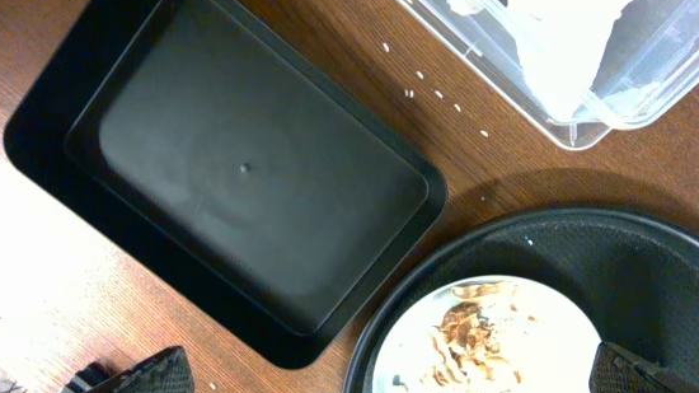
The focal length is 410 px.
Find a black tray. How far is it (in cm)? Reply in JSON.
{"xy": [186, 132], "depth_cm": 32.2}
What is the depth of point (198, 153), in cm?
32.4
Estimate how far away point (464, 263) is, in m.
0.331
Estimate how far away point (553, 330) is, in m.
0.332
